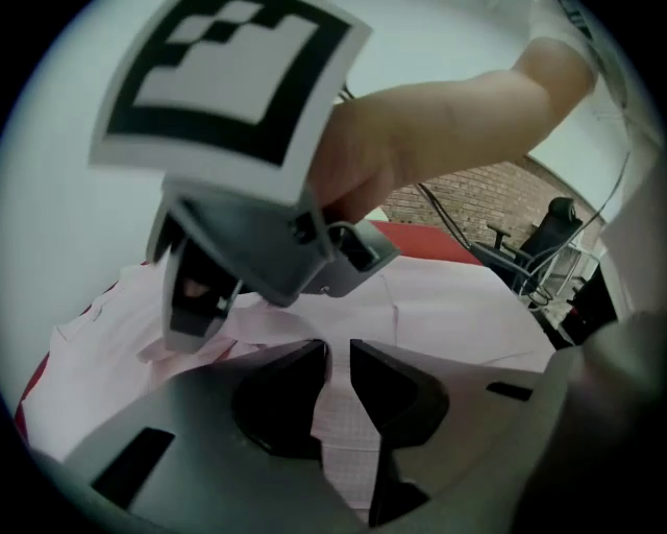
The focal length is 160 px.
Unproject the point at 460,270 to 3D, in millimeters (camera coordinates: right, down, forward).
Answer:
(205, 12, 224)

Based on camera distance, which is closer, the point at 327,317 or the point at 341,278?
the point at 341,278

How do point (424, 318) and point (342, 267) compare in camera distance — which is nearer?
point (342, 267)

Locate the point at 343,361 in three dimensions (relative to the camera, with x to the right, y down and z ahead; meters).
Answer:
(0.005, 0.077, 0.113)

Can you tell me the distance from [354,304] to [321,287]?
0.064 meters

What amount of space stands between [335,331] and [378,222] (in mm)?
371

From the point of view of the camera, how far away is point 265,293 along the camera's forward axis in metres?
0.065

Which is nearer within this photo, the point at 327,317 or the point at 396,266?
the point at 327,317

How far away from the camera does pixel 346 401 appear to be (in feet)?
0.282

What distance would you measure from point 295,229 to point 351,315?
0.382ft

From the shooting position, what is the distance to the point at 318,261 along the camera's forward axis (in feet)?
0.242

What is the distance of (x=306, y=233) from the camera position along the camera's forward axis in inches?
2.49

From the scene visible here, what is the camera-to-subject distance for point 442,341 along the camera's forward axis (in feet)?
0.399

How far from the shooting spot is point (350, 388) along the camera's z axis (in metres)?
0.094

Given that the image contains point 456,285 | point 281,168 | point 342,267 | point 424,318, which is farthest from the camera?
point 456,285

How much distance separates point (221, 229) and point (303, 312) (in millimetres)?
122

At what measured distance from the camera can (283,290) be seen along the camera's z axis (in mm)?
73

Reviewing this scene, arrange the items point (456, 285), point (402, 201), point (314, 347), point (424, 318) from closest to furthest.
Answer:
1. point (314, 347)
2. point (424, 318)
3. point (456, 285)
4. point (402, 201)

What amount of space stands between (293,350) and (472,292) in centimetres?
23.5

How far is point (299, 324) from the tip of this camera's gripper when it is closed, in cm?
5.4

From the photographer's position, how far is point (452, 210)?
1.254 m

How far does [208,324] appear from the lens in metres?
0.086

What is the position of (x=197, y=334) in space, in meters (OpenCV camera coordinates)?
(-0.102, 0.052, 0.087)

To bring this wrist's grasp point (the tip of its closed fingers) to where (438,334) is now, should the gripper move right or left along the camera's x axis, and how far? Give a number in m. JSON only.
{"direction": "right", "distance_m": 0.089}

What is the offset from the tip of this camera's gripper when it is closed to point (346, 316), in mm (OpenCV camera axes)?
(1, -1, 40)

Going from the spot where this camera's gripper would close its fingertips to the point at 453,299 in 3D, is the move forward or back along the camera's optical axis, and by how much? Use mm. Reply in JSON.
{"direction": "forward", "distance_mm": 57}

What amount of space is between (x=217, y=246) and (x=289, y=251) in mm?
28
